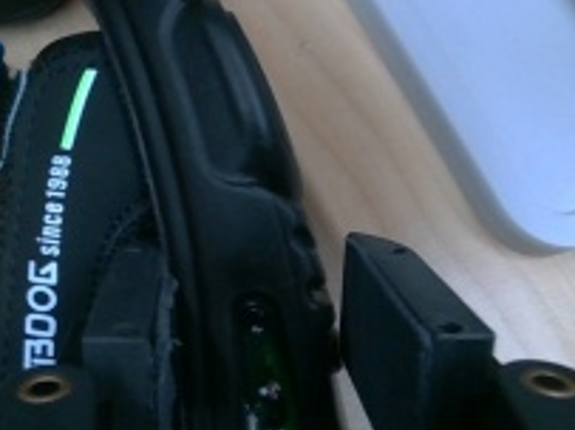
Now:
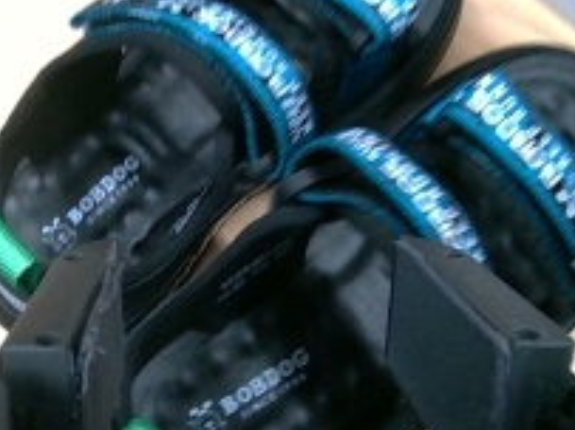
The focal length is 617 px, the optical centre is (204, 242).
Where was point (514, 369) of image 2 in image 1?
on the gripper
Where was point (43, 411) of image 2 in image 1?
on the gripper
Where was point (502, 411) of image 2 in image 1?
on the gripper
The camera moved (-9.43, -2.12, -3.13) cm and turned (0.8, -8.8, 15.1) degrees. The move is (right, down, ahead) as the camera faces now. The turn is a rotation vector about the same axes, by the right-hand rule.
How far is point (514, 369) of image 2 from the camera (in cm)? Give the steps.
Same point in image 1: it moves with the camera, so can't triangulate
Estimated depth: about 7.0 cm
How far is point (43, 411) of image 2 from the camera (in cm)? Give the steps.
Same point in image 1: it moves with the camera, so can't triangulate
Estimated depth: about 7.1 cm
